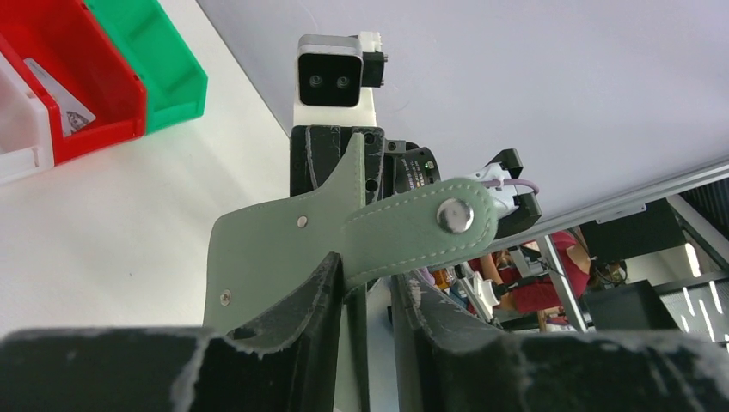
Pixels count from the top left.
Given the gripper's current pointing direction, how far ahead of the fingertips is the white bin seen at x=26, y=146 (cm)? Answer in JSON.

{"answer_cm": 19.8}

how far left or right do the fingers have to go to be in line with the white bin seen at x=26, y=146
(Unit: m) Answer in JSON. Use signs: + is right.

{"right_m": -0.335}

